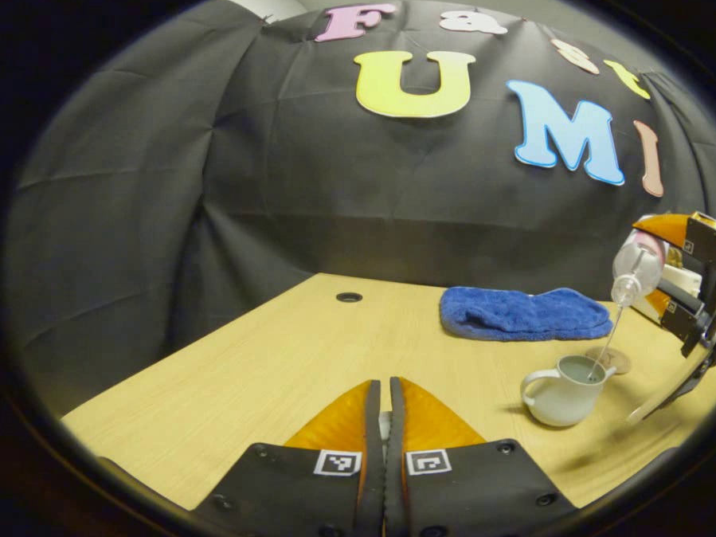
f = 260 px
The folded blue towel seen at x=526, y=313 appears at a camera distance of 16 inches.
In terms of distance to the camera, between the white teapot seen at x=561, y=395 and point x=527, y=302 the larger belongs to point x=527, y=302.
From the lens, point x=337, y=358 is about 13 inches away.
Seen from the camera, point x=229, y=284 lies at a depth of 30 inches.
The depth of point x=487, y=171 is 20 inches.
The range from the camera to point x=219, y=248 is 29 inches.
Point x=171, y=332 lies at roughly 27 inches from the camera.
Seen from the camera, point x=369, y=76 lies at a depth of 20 inches.
